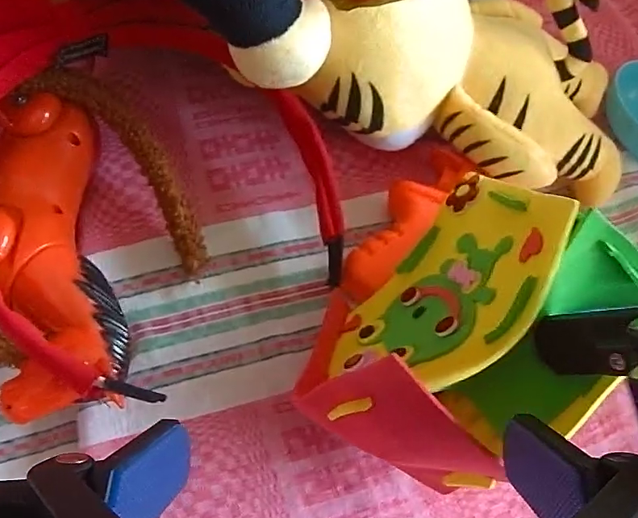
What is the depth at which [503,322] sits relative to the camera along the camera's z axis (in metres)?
0.154

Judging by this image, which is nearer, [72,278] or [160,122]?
[72,278]

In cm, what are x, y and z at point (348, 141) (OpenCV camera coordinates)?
(1.5, -5.8, 29.5)

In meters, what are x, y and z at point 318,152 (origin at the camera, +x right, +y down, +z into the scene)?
(0.000, -0.044, 0.248)

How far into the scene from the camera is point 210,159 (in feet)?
0.917

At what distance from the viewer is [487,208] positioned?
0.608ft

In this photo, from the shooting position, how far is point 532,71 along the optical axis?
0.258m

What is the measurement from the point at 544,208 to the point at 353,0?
0.096 meters

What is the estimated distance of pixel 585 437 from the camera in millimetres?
237

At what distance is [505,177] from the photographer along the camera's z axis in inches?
10.27

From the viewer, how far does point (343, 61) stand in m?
0.235

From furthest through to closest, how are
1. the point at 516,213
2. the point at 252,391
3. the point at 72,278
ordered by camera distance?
the point at 252,391 → the point at 72,278 → the point at 516,213

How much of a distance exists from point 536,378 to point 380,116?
0.135 m

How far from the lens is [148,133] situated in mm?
242

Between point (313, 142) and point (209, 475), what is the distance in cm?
14.0

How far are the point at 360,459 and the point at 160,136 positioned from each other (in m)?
0.176

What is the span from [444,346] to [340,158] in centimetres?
14.8

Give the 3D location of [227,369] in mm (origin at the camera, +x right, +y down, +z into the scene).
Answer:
(-36, 44, 235)

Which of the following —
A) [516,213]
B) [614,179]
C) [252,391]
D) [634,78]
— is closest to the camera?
[516,213]

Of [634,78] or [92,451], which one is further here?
[634,78]

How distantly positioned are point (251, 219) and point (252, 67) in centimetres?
8.0

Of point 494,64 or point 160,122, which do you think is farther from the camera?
point 160,122

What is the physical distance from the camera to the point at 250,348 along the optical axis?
0.789 feet
